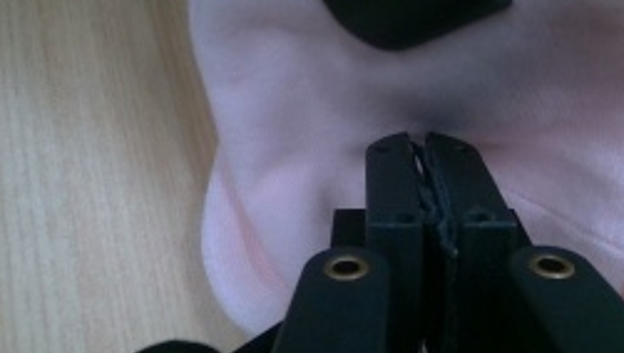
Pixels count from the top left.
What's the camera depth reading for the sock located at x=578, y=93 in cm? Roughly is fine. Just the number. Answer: 8
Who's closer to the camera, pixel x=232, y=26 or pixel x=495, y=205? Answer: pixel x=495, y=205
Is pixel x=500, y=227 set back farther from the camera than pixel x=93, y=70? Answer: Nope.
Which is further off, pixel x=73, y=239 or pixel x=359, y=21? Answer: pixel x=73, y=239
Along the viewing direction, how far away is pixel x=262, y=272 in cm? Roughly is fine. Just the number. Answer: 10
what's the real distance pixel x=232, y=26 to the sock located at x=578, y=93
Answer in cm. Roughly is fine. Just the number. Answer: 6
